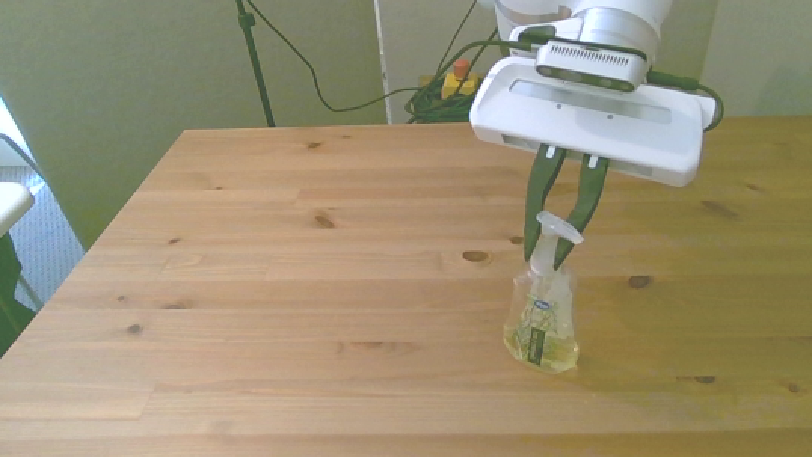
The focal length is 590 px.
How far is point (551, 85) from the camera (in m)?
0.532
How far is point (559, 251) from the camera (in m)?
0.476
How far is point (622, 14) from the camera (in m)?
0.511
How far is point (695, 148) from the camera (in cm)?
47.4
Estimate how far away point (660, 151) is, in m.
0.480
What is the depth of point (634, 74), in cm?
50.8
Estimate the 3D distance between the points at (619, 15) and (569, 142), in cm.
11.8
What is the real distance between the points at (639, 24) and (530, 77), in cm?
10.2
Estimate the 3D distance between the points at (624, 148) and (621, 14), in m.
0.119
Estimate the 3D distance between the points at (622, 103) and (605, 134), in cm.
3.4
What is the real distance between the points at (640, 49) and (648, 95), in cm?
4.1
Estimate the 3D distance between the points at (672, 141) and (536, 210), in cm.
12.3
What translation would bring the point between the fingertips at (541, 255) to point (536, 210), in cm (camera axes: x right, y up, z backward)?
-0.3, 3.7, -0.5
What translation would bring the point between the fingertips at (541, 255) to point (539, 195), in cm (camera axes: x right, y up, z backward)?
0.0, 4.9, -1.0
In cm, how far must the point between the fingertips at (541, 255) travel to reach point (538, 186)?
5.8
